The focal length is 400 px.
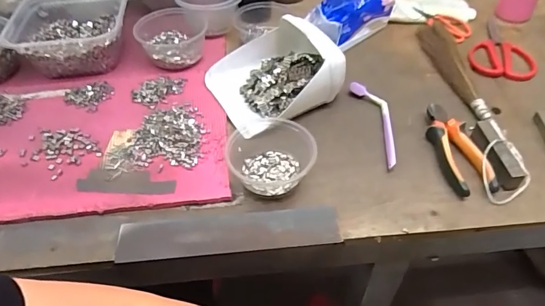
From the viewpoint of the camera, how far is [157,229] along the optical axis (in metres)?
0.456

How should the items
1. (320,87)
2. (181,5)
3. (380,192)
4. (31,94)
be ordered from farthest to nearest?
(181,5) → (31,94) → (320,87) → (380,192)

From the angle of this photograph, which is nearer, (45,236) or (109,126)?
(45,236)

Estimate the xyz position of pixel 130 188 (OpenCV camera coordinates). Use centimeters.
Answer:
(-17.5, 4.3, 49.4)

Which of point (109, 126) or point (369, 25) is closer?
point (109, 126)

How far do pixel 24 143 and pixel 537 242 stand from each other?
67.3cm

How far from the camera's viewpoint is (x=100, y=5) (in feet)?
2.268

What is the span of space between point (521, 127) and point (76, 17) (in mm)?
733

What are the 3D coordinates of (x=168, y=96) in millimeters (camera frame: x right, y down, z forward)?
(-156, -85, 605)

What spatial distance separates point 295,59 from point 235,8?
17.8 cm

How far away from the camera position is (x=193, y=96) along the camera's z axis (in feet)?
1.990

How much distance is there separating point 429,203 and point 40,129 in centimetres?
52.3

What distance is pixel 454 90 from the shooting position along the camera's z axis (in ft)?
2.042

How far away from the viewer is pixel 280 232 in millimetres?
450

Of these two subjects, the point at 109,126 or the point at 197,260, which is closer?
the point at 197,260

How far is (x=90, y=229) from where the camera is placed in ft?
1.534

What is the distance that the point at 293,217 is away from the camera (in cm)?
46.5

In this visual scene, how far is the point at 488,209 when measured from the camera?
472 millimetres

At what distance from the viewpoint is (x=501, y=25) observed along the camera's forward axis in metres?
0.735

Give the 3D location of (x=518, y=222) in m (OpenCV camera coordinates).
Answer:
(0.282, 0.080, 0.460)

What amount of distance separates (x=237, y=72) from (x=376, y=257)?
0.343 m

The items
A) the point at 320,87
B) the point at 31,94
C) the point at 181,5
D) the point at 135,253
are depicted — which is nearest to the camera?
the point at 135,253

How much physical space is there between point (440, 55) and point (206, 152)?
409 mm
